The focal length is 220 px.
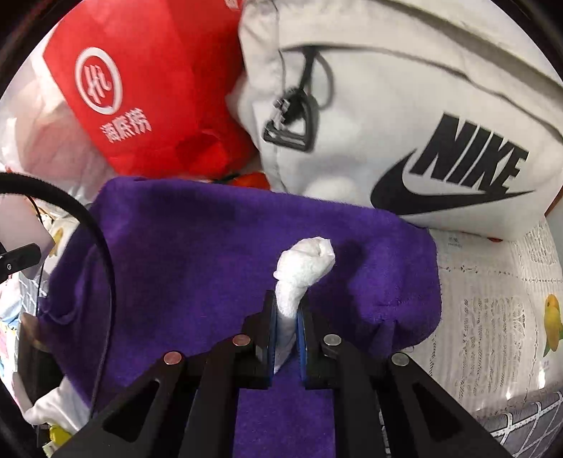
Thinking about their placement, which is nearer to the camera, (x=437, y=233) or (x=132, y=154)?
(x=437, y=233)

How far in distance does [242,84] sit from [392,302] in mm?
186

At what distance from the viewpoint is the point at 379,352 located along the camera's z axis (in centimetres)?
8.7

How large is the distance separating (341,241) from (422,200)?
60 mm

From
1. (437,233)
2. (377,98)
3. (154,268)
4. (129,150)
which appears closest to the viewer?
(377,98)

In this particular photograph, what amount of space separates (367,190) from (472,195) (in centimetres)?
7.7

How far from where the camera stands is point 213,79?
143 millimetres

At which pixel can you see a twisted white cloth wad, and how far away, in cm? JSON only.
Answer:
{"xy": [306, 262], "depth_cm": 10.1}

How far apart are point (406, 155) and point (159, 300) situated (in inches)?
7.93

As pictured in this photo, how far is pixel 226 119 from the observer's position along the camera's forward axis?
0.565 ft

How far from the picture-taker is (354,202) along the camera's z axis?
0.452 feet

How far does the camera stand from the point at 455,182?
101 millimetres

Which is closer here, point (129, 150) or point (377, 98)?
point (377, 98)

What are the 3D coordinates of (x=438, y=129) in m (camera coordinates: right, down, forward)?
(0.084, -0.055, 0.087)

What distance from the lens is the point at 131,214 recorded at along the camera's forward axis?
8.08 inches

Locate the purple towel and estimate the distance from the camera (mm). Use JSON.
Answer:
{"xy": [209, 248], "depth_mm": 171}

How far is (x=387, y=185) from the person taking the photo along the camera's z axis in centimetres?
12.0

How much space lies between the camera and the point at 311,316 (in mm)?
92

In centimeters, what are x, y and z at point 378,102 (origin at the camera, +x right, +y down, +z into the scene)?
(5.0, -6.7, 9.3)

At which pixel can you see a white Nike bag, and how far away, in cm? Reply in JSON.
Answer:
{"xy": [424, 123], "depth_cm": 8.9}
